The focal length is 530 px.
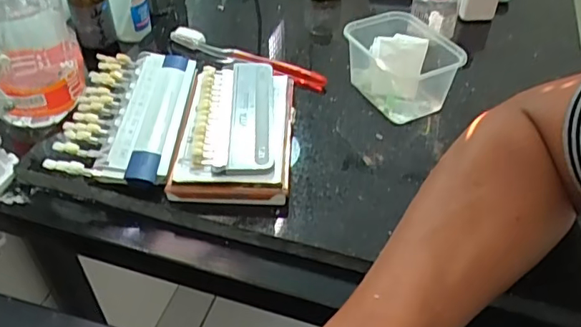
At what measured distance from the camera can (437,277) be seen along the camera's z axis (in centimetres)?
30.1

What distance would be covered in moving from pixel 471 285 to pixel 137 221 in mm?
269

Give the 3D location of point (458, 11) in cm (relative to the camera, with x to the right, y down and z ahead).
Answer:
(19.0, -17.2, 59.8)

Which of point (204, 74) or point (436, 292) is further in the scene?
point (204, 74)

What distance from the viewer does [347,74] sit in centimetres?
56.4

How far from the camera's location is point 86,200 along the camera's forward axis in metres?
0.444

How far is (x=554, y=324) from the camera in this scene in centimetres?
36.7

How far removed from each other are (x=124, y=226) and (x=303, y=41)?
1.277 ft

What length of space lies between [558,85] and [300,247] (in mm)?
214

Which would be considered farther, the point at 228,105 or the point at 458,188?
the point at 228,105

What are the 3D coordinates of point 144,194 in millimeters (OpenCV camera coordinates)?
(-117, 25, 420)

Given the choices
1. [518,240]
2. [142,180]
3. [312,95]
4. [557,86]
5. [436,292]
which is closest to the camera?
[436,292]

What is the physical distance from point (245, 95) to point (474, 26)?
1.067ft

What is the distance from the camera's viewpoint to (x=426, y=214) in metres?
0.340

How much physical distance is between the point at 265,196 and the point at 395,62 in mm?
203

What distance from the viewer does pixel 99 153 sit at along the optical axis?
0.432 meters

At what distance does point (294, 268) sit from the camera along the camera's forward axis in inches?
16.41

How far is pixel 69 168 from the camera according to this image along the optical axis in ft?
1.357

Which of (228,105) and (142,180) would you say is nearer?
(142,180)

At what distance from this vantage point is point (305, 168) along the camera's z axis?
0.444 meters

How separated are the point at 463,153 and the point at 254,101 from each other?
196 mm

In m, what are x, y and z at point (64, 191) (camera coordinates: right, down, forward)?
(-0.192, 0.023, 0.447)

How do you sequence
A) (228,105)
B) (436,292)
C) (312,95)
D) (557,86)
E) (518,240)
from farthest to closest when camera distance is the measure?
(312,95) > (228,105) > (557,86) > (518,240) > (436,292)
